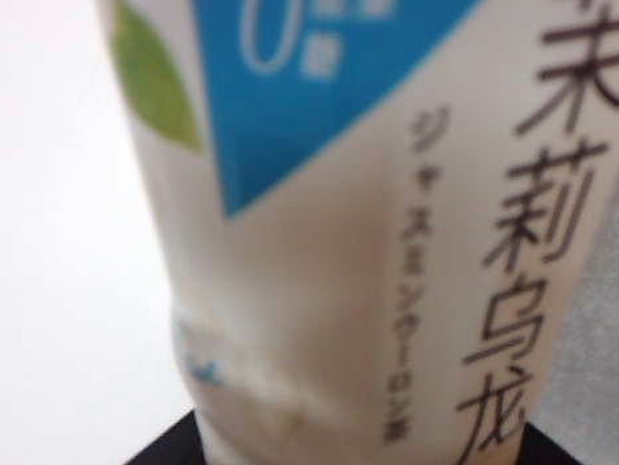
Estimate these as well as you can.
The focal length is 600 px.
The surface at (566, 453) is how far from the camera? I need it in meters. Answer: 0.087
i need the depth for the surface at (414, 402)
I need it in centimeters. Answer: 6.4
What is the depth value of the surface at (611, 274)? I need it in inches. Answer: 9.4
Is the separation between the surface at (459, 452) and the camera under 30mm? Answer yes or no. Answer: No.
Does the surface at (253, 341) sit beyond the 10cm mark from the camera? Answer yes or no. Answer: No.
